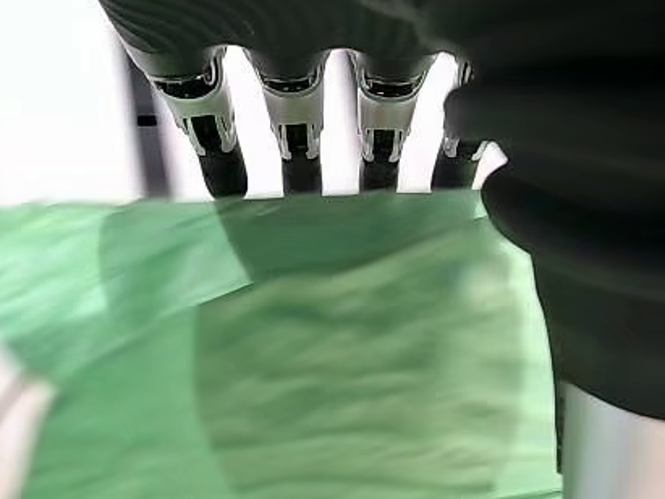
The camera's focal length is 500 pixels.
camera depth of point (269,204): 4.7 in
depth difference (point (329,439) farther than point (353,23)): 1.2 in
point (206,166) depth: 5.7 in
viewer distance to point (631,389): 2.5 in
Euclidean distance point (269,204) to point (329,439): 2.2 in
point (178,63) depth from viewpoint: 4.1 in
